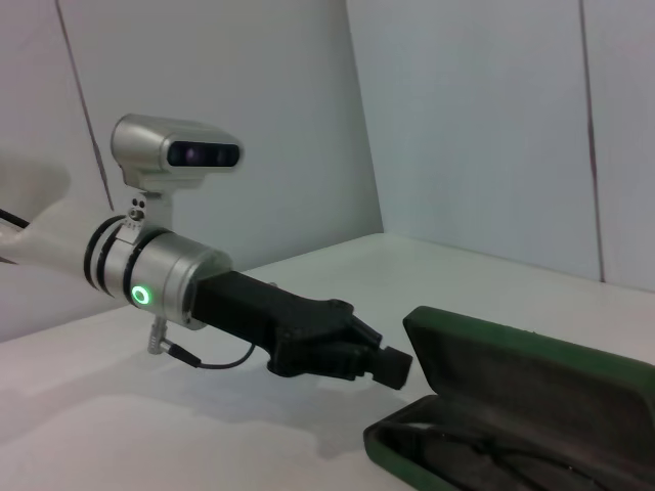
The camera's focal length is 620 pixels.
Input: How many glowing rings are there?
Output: There is one glowing ring.
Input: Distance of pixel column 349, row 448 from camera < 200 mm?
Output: No
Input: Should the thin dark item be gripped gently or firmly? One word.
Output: Gently
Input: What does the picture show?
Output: A silver robot arm with a black gripper and a mounted camera reaches over a white surface toward an open green case with a thin dark object inside.
